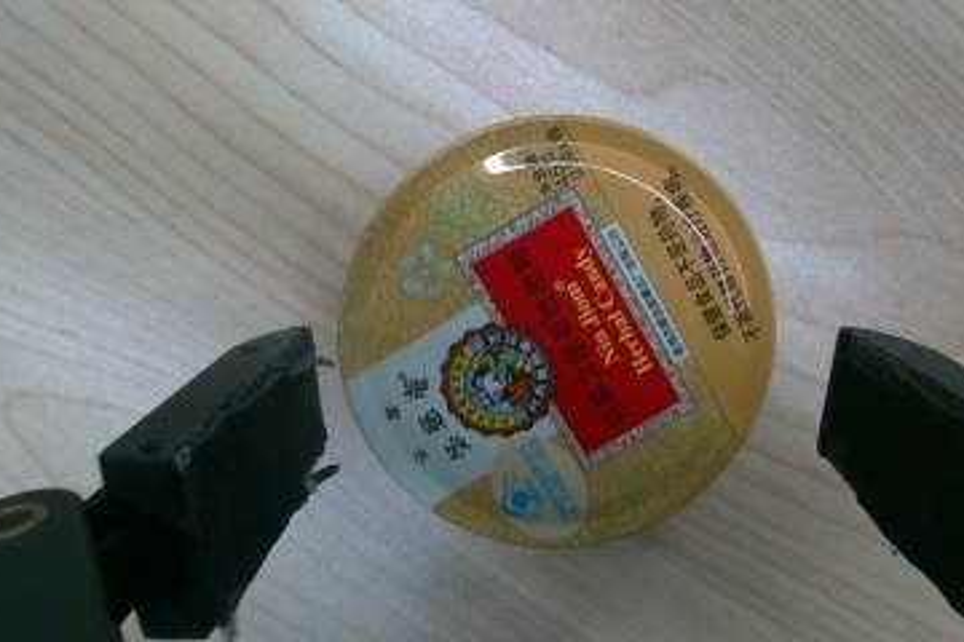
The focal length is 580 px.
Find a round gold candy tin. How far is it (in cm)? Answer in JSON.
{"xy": [558, 330], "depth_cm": 9.0}
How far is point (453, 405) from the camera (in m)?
0.09
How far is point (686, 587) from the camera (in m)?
0.12
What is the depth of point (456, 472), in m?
0.09
